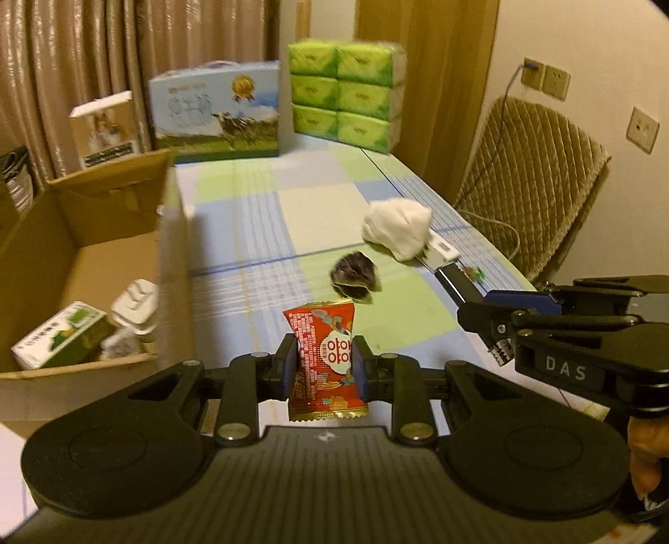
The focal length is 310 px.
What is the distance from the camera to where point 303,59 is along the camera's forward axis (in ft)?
2.004

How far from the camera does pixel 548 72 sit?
1.928 feet

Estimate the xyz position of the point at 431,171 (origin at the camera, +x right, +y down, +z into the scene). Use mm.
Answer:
(357, -323, 1004)

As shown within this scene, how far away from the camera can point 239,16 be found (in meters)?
1.047

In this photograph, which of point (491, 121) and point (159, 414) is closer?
point (159, 414)

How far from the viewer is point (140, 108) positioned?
115.4 cm

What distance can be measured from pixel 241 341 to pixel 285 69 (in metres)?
0.687

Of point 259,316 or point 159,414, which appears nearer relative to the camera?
point 159,414

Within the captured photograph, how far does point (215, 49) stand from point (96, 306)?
1.346 metres

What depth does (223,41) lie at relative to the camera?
1116mm

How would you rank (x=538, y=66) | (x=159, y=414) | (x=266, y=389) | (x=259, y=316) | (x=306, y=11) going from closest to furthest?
(x=159, y=414) < (x=266, y=389) < (x=259, y=316) < (x=538, y=66) < (x=306, y=11)

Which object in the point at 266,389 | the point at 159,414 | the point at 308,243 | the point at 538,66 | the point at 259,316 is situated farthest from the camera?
the point at 538,66

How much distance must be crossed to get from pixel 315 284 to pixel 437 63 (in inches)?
30.53

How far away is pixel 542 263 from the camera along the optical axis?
0.715 meters

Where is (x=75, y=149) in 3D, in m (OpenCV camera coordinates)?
(-0.497, -0.228, 0.431)

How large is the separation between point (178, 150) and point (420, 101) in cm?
67.3

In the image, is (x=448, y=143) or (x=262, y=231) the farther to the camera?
(x=448, y=143)

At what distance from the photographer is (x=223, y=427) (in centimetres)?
6.1

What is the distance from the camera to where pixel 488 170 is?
2.795 feet

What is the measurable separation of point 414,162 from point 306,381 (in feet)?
3.119

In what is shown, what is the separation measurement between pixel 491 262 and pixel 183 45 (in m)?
1.476

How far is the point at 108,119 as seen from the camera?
44.1cm

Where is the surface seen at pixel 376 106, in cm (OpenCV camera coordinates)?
(10.7, -34.8, 61.5)
